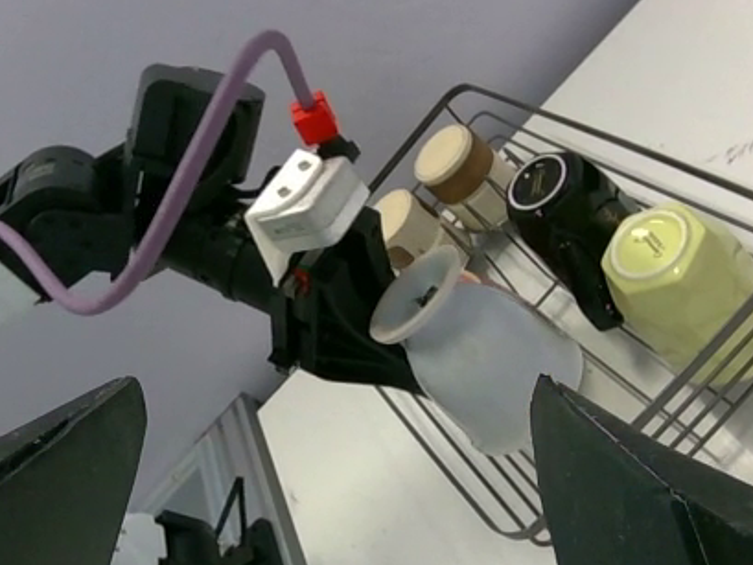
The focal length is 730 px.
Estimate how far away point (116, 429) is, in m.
0.13
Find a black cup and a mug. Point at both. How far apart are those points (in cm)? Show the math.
Black cup: at (564, 203), depth ≈ 50.1 cm
Mug: at (463, 172), depth ≈ 65.6 cm
Offset in the image plane ≈ 7.0 cm
Depth offset = 65.6 − 50.1 = 15.5 cm
Straight-line distance = √(offset in the image plane² + depth offset²) = √(7.0² + 15.5²) = 17.0 cm
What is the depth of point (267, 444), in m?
0.83
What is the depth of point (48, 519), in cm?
10.5
